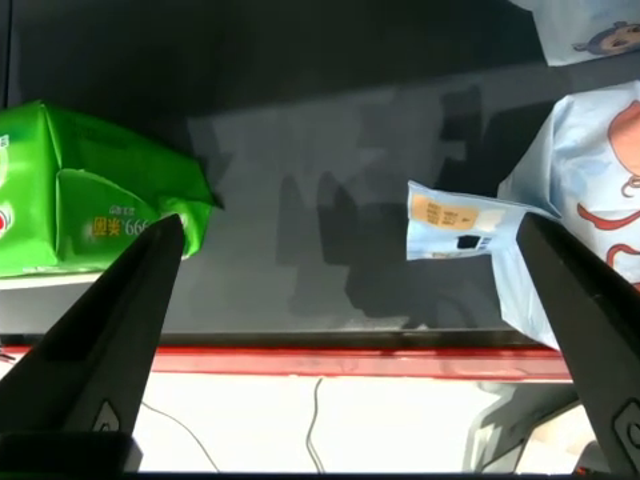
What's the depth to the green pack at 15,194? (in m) 0.167 m
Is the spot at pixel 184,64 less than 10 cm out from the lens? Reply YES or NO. NO
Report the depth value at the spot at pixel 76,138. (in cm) 17.0 cm
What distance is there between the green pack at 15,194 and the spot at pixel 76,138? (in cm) 3.1 cm
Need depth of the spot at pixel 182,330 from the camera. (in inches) 9.8 in
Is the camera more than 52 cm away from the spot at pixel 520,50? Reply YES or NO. NO
